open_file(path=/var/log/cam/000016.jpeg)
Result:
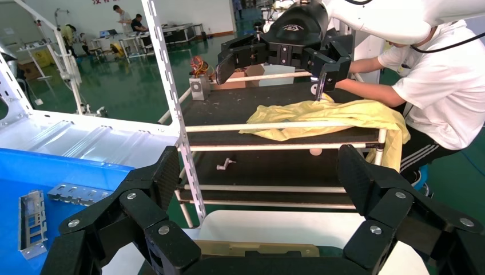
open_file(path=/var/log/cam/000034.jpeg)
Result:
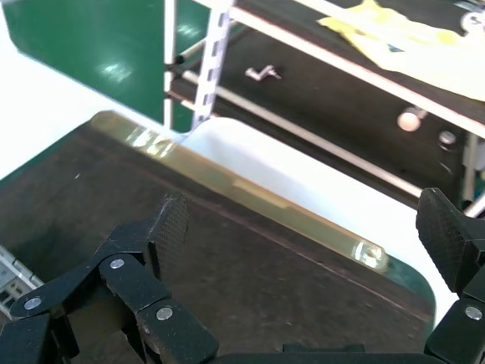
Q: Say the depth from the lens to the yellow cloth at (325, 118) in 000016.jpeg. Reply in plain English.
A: That's 124.1 cm.
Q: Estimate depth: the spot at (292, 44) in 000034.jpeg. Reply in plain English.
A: About 94.5 cm from the camera.
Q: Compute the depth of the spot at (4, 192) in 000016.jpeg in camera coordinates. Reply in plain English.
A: It's 47.7 cm away.
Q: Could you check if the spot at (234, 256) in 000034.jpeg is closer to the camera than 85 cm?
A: Yes.
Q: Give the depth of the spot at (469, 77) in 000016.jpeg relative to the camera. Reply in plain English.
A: About 104.3 cm from the camera.
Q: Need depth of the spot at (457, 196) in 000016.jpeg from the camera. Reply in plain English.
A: Close to 184.0 cm.
